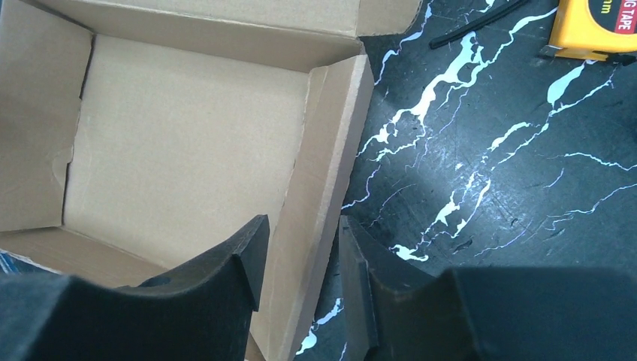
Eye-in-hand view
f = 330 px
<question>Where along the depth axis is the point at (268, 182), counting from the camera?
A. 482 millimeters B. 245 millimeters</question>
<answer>B</answer>
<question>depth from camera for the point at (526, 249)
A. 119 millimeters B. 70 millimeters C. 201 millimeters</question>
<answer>C</answer>
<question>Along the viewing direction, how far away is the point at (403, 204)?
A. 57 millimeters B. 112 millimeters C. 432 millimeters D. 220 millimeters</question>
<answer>D</answer>
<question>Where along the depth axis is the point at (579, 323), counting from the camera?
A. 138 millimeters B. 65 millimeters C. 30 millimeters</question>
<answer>C</answer>
